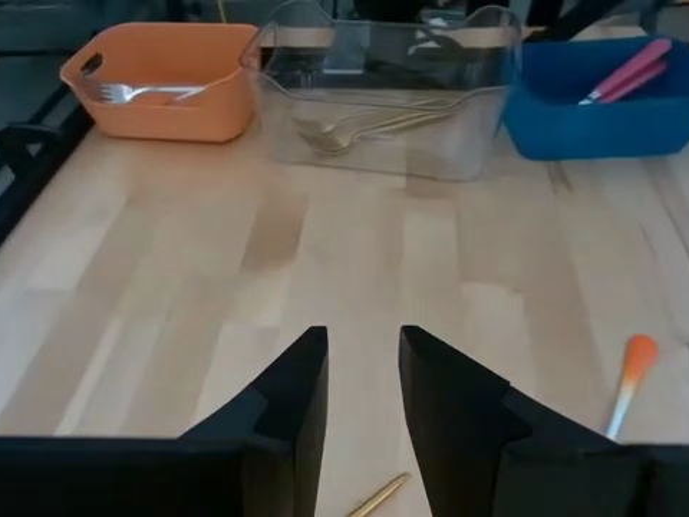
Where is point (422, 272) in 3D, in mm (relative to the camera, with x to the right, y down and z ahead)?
(65, 11, 395)

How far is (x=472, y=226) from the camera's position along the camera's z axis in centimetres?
42.9

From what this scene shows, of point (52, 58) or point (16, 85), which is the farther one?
point (52, 58)

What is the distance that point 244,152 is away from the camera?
0.509m

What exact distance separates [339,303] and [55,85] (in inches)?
104.00

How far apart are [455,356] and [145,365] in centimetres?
31.0

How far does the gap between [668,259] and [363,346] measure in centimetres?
26.8

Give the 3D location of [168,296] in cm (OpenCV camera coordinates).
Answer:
(-14.8, 3.2, 38.2)

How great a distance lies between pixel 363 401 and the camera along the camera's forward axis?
32.0cm

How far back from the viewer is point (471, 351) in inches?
13.61

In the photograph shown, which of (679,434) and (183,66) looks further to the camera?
(183,66)

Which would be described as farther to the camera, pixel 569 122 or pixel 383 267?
pixel 569 122

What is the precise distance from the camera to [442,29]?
528 millimetres

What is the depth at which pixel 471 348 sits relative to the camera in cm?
34.7

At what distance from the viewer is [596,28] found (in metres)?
0.615

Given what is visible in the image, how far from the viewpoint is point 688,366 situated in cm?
33.5

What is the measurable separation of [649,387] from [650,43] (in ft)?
1.253

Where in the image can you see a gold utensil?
[375,497]
